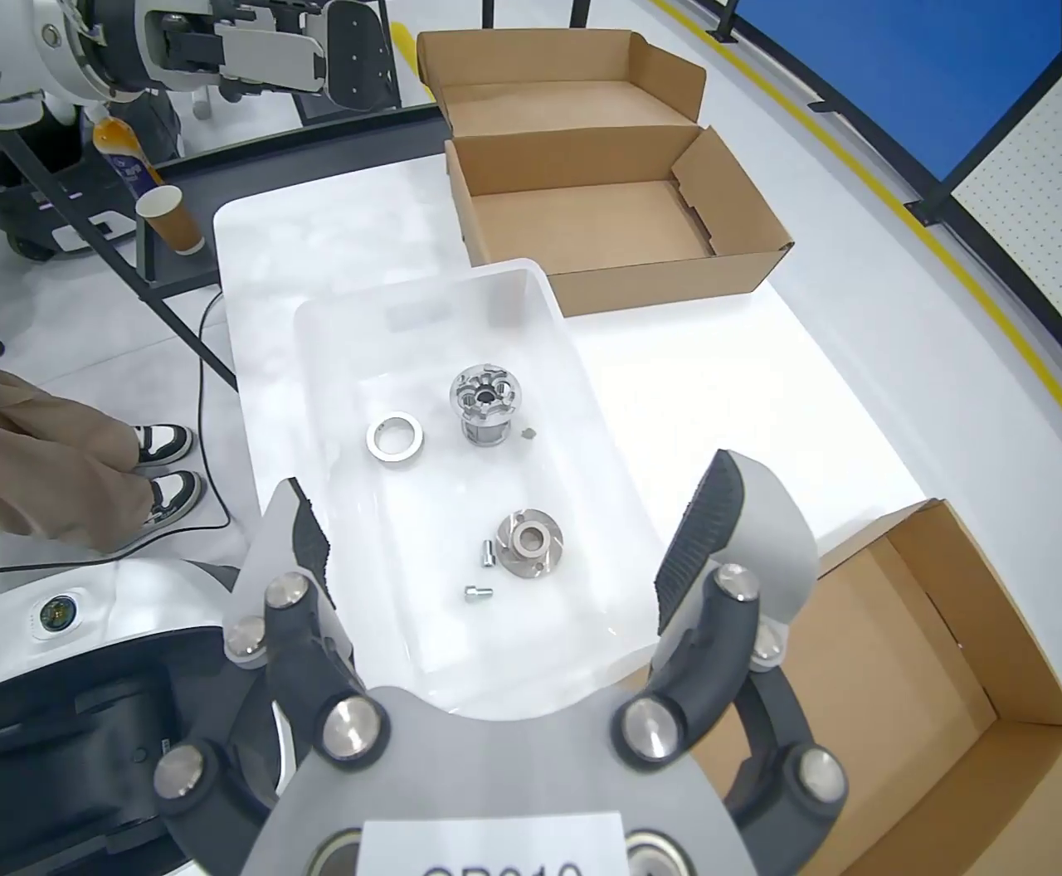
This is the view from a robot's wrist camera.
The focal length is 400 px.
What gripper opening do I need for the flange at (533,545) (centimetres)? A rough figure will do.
Approximately 6 centimetres.
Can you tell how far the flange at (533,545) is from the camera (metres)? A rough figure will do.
It's about 0.32 metres away.
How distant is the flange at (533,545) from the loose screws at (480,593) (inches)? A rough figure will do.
Looks like 2 inches.
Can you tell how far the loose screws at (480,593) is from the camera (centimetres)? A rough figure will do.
31 centimetres.
